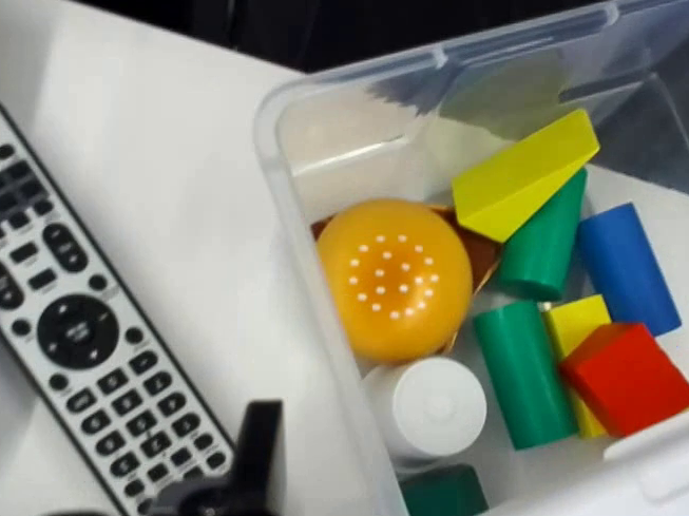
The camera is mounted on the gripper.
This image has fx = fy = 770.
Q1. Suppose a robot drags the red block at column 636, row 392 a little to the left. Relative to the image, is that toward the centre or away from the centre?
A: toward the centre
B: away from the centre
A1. A

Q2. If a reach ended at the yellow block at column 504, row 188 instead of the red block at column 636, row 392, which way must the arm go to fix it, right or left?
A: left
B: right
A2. B

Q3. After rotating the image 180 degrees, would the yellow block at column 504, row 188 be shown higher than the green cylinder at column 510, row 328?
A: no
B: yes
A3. A

